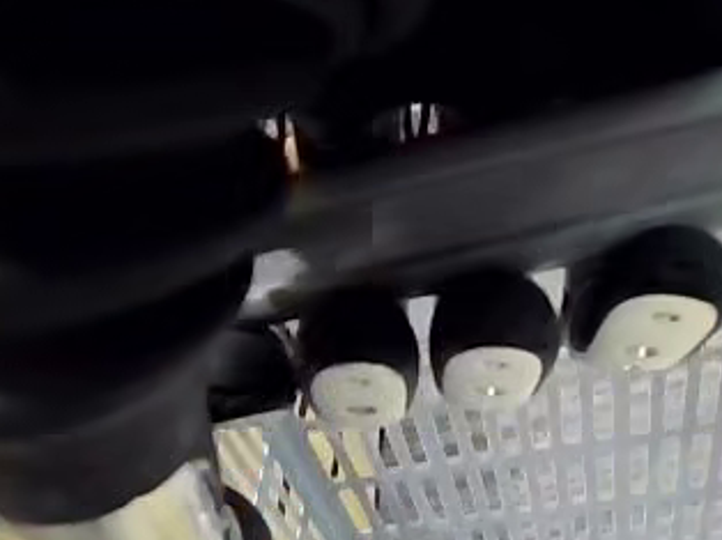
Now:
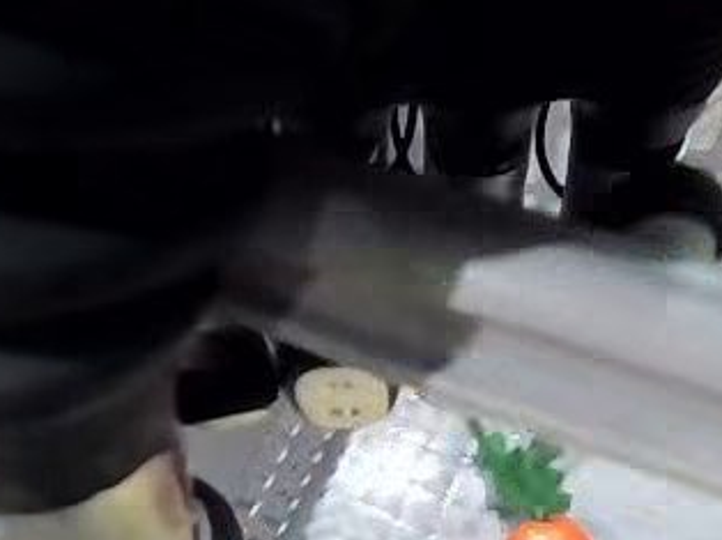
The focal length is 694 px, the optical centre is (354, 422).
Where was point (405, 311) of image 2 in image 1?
moved
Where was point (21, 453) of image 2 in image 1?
on the gripper
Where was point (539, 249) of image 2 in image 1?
moved
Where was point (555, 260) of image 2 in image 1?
moved
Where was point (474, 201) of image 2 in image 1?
on the gripper
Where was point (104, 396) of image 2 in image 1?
on the gripper
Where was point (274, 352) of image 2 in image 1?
on the gripper
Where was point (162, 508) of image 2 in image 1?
on the gripper
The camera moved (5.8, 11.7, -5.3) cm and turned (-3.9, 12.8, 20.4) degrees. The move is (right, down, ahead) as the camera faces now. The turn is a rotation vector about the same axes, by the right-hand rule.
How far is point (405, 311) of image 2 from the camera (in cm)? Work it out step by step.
In image 1: it moved, so can't triangulate
Depth by eye ≈ 7.3 cm
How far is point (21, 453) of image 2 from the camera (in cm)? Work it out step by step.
In image 1: it moves with the camera, so can't triangulate
Depth by eye ≈ 6.5 cm
